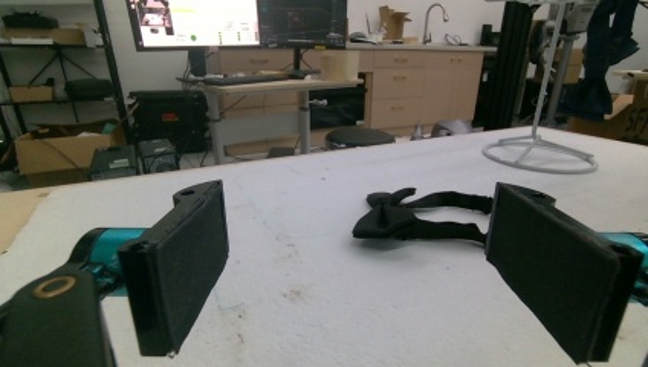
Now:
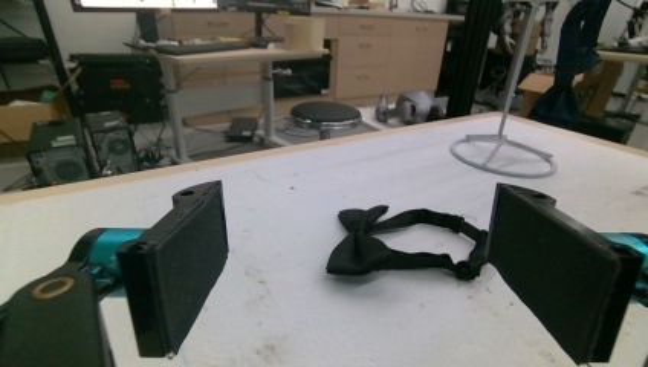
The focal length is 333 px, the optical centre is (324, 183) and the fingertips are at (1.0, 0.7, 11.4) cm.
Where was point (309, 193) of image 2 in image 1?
[339, 182]
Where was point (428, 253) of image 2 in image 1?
[455, 222]
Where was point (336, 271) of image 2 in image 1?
[362, 234]
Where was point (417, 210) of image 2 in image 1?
[446, 192]
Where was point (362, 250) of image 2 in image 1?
[388, 217]
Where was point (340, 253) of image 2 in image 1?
[366, 219]
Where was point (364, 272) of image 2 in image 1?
[389, 236]
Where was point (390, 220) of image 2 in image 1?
[417, 202]
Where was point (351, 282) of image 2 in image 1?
[377, 248]
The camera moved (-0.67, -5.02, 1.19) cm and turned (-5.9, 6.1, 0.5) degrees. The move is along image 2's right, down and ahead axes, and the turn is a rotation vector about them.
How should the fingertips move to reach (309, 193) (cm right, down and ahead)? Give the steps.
In image 1: (339, 182)
Lens distortion: small
Without the rotation = (339, 182) rotated by (5.9, -6.1, -0.5) degrees = (303, 148)
Parallax in y = 148 - 193 = -45 px
Pixels from centre = 148 - 183 = -35 px
Depth = (focal length * move down - pixels from centre * move ahead) / parallax = (333 * (-5.02) - (-35) * 1.19) / (-45) = (-1671.66 - (-41.65)) / (-45) = -1630.01 / (-45) = 36.2 cm
Right of the camera = (x - centre x) * depth / focal length = (309 - 324) * 36.2 / 333 = -1.6 cm
Down from the camera = (y - centre y) * depth / focal length = (193 - 183) * 36.2 / 333 = 1.1 cm
From the fingertips = (right, down, depth) - fingertips = (-1.6, 1.1, 36.2) - (1.0, 0.7, 11.4) = (-2.6, 0.4, 24.8) cm
Is that point where the fingertips would close? no
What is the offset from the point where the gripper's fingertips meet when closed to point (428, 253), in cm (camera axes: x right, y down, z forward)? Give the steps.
In image 1: (455, 222)
Lens distortion: small
Without the rotation = (455, 222) rotated by (5.9, -6.1, -0.5) degrees = (415, 186)
Parallax in y = 186 - 253 = -67 px
Pixels from centre = 186 - 183 = 3 px
Depth = (focal length * move down - pixels from centre * move ahead) / parallax = (333 * (-5.02) - 3 * 1.19) / (-67) = (-1671.66 - 3.57) / (-67) = -1675.23 / (-67) = 25.0 cm
Right of the camera = (x - centre x) * depth / focal length = (428 - 324) * 25.0 / 333 = 7.8 cm
Down from the camera = (y - centre y) * depth / focal length = (253 - 183) * 25.0 / 333 = 5.3 cm
From the fingertips = (right, down, depth) - fingertips = (7.8, 5.3, 25.0) - (1.0, 0.7, 11.4) = (6.8, 4.6, 13.6) cm
Is that point where the fingertips would close? no
